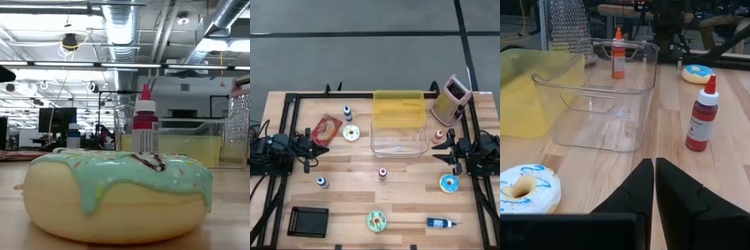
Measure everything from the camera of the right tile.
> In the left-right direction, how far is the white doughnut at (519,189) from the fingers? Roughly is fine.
It comes to 0.14 metres left.
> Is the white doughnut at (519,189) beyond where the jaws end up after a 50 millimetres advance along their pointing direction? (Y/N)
Y.
